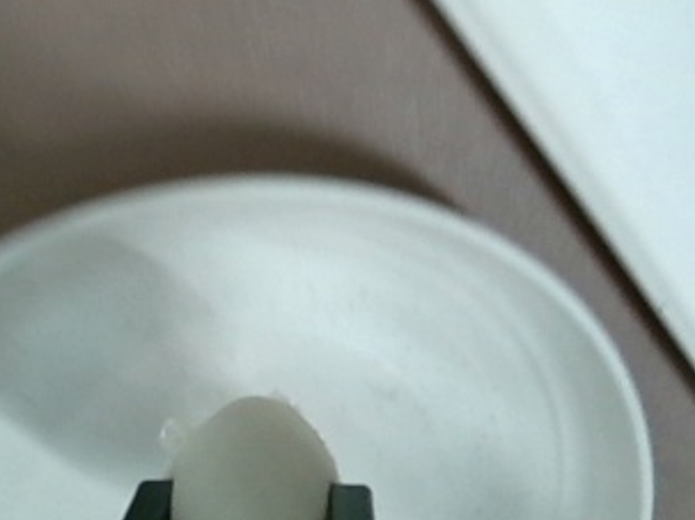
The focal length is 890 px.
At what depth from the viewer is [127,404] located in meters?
0.184

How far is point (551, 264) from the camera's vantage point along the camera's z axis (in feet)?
0.708

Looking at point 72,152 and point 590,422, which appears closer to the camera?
point 72,152

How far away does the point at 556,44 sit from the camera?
0.630 feet

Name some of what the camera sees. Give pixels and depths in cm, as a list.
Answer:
- plate (462,365): 19.8 cm
- small white bun (248,466): 14.3 cm

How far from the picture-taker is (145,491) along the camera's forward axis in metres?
0.155

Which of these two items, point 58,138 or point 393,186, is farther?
point 393,186

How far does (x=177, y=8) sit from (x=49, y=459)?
0.096 meters

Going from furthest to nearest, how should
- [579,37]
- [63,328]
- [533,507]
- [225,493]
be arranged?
[533,507] → [579,37] → [63,328] → [225,493]

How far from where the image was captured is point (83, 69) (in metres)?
0.171

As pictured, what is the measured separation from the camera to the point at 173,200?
167 millimetres

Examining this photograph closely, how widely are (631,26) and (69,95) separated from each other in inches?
4.75

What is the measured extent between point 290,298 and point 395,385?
3.4 cm

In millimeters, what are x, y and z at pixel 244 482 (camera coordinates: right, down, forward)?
(-16, 35, 140)

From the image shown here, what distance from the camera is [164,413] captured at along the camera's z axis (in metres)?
0.188

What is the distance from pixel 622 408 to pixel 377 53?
3.85 inches

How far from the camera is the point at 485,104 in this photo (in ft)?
0.641

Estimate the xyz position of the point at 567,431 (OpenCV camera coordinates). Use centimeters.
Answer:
(5.1, 4.0, 21.2)
